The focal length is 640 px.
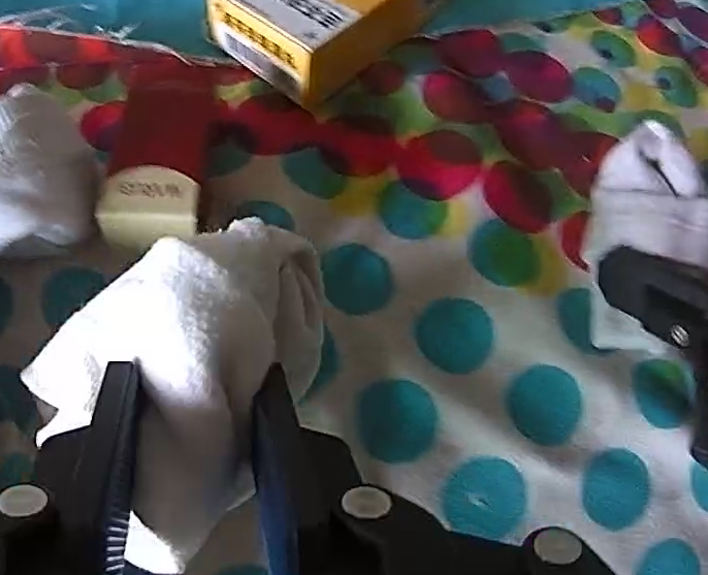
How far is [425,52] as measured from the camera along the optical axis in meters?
0.242

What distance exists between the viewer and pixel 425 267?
198 millimetres

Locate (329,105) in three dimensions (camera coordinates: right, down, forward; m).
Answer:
(-0.008, -0.066, 0.226)

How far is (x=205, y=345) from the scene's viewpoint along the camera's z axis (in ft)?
0.352

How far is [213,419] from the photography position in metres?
0.105

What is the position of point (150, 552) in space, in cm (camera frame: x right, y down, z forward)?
(-3.5, 5.0, 10.5)

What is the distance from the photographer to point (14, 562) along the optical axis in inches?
2.44

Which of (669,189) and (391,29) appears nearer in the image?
(669,189)

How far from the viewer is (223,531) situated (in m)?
0.156

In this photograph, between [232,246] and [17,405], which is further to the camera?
[17,405]

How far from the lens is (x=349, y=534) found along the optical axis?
0.249 feet

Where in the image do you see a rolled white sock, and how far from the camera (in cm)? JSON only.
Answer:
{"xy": [203, 314], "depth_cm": 11.0}

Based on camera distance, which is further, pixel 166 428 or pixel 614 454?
pixel 614 454

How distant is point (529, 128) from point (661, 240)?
0.077m

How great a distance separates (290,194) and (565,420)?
0.111m

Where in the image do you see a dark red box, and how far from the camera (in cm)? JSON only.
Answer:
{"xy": [157, 164], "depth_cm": 17.3}

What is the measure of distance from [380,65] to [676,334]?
0.484 feet

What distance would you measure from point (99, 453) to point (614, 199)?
0.166 meters

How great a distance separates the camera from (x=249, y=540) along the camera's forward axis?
156 millimetres
